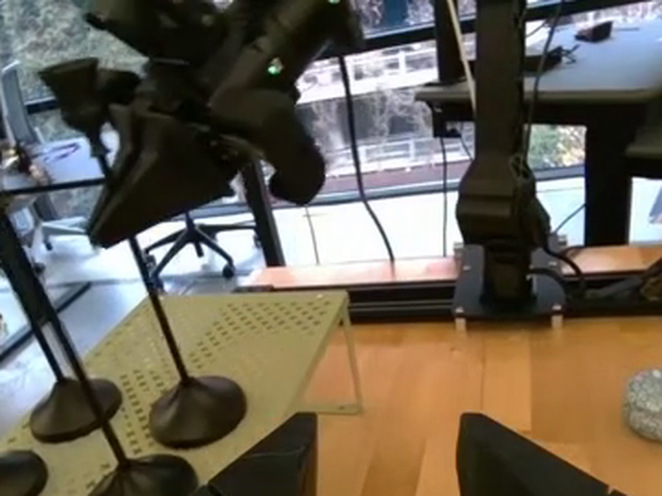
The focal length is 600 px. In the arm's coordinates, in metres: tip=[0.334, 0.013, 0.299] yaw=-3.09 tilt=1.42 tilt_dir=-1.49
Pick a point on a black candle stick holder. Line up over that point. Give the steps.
Black candle stick holder: pixel (148, 484)
Going straight down, the gripper lands: below the picture
Gap right in the picture ≈ -0.144 m
Gap up in the picture ≈ 0.176 m
Picture right, in the arm's axes = (cos(yaw), sin(yaw)) = (cos(-3.09), sin(-3.09)) = (-0.999, -0.052)
Picture up, in the arm's axes = (-sin(yaw), cos(yaw)) = (0.052, -0.999)
Move = gap right × picture right + gap up × picture up = -0.144 × (-0.999, -0.052) + 0.176 × (0.052, -0.999) = (0.153, -0.168) m
Target = tip + move = (0.334, 0.013) + (0.153, -0.168) = (0.487, -0.155) m
Length of the move = √(0.153² + (-0.168)²) = 0.227 m
Already lined up (within 0.02 m)? 0.227 ≥ 0.02, so no
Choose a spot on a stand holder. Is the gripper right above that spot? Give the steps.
Stand holder: pixel (0, 478)
Going straight down, the gripper lands: below the picture
Gap right in the picture ≈ -0.251 m
Gap up in the picture ≈ 0.201 m
Picture right, in the arm's axes = (cos(yaw), sin(yaw)) = (cos(-3.09), sin(-3.09)) = (-0.999, -0.052)
Picture up, in the arm's axes = (-sin(yaw), cos(yaw)) = (0.052, -0.999)
Move = gap right × picture right + gap up × picture up = -0.251 × (-0.999, -0.052) + 0.201 × (0.052, -0.999) = (0.261, -0.188) m
Target = tip + move = (0.334, 0.013) + (0.261, -0.188) = (0.595, -0.175) m
Length of the move = √(0.261² + (-0.188)²) = 0.322 m
Lined up (within 0.02 m)? 0.322 ≥ 0.02, so no
